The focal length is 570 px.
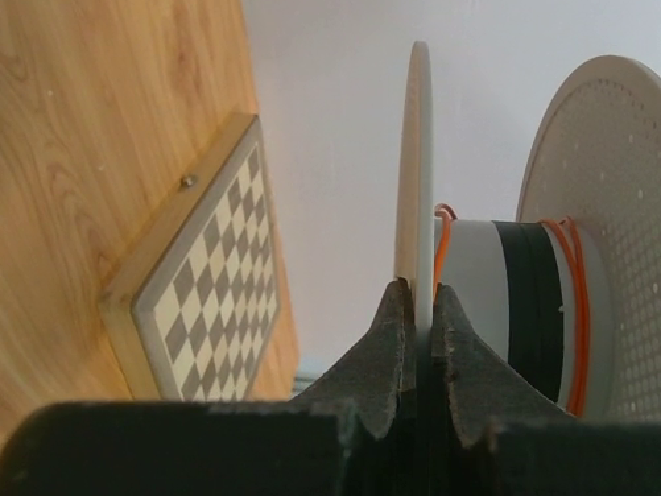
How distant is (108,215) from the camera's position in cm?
40.7

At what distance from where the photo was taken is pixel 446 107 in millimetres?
644

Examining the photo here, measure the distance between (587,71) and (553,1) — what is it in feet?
1.375

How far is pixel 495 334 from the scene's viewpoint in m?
0.160

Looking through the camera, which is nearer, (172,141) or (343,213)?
(172,141)

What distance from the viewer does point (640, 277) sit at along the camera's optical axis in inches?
5.52

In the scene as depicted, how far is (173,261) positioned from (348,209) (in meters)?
0.371

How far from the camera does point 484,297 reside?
16.2 cm

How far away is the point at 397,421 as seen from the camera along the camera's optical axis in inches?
2.69

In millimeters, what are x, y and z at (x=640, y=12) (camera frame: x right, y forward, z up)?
(310, 521, 238)

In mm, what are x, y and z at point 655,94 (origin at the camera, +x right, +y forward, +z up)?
(84, 136, 40)

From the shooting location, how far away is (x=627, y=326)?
0.146 m

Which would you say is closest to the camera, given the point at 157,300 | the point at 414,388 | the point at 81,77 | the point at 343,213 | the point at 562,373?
the point at 414,388

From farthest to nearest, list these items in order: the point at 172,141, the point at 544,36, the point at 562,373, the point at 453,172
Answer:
the point at 453,172 → the point at 544,36 → the point at 172,141 → the point at 562,373

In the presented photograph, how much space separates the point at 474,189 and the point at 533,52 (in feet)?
0.660

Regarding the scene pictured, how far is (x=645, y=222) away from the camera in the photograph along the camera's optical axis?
138 mm

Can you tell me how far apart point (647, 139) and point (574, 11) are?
1.553 feet

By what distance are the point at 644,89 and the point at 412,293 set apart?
0.288 ft

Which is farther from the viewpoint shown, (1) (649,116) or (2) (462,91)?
(2) (462,91)

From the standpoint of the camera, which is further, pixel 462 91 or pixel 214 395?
pixel 462 91

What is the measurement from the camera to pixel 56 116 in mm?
344

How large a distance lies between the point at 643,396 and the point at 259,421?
0.135 metres

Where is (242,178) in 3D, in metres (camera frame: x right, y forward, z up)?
(-0.084, 0.585, 0.069)
